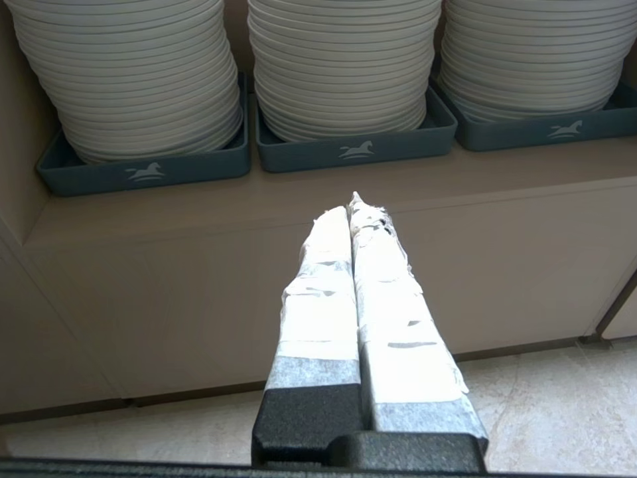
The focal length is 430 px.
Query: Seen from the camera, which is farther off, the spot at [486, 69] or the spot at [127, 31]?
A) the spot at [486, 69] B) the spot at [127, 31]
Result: A
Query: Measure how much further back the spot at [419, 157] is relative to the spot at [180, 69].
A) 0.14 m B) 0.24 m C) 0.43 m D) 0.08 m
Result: D
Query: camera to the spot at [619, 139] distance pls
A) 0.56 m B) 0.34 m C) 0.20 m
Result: A
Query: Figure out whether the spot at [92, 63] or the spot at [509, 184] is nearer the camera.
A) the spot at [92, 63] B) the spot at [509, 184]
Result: A
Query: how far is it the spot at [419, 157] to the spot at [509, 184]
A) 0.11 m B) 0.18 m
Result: A
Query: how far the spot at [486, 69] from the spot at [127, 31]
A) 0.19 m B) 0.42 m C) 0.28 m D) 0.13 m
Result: B
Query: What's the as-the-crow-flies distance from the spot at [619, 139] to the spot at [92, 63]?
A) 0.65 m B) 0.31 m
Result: A
